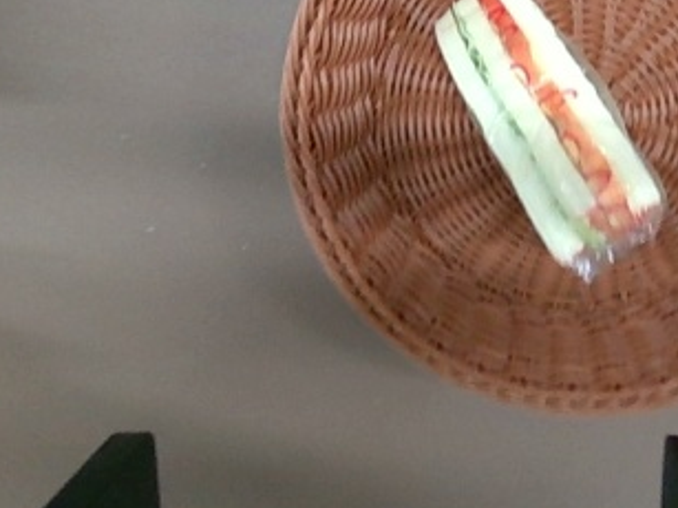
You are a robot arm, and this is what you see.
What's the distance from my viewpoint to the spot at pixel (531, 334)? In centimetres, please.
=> 44.6 centimetres
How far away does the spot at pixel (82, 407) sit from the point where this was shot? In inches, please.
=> 21.3 inches
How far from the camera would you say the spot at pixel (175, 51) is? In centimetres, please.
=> 46.6 centimetres
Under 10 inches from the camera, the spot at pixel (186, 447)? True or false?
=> False
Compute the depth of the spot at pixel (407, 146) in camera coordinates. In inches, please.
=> 17.5 inches
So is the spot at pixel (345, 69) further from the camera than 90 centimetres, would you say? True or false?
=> False
